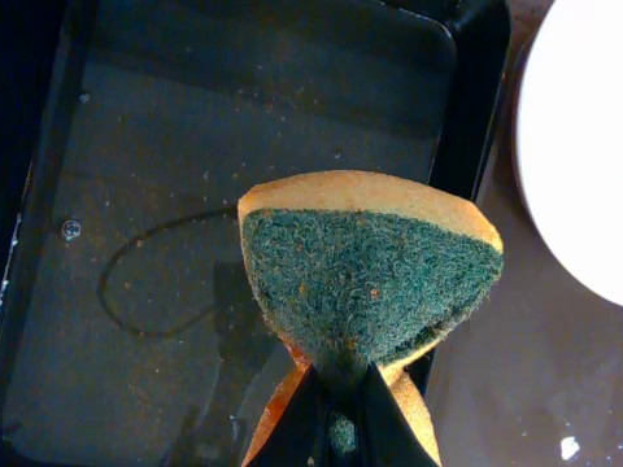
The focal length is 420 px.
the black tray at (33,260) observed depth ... 0.19 m.
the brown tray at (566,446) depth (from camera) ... 0.22 m.
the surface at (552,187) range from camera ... 0.21 m.
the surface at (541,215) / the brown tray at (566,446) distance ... 0.13 m.
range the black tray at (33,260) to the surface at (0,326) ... 0.03 m.
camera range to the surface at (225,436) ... 0.20 m.
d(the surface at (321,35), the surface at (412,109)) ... 0.06 m.
